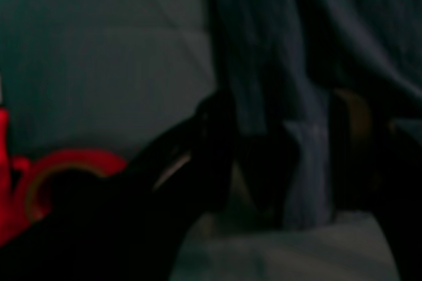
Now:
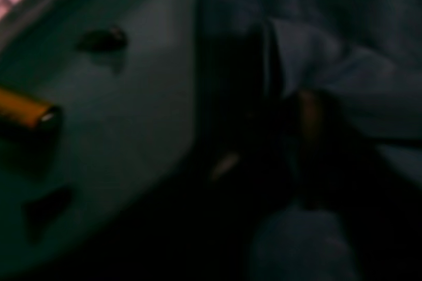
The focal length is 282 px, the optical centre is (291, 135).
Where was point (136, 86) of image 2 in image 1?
out of view
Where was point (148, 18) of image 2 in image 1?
out of view
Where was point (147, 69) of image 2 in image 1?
out of view
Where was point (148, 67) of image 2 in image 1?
out of view
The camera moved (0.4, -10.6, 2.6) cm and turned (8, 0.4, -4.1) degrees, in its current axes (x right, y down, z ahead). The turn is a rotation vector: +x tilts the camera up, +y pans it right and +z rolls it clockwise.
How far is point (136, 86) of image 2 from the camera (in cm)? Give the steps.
Same point in image 1: out of view, so can't triangulate
Estimated depth ≈ 12.6 cm
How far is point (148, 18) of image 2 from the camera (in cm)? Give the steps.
Same point in image 1: out of view, so can't triangulate
Estimated depth ≈ 12.7 cm
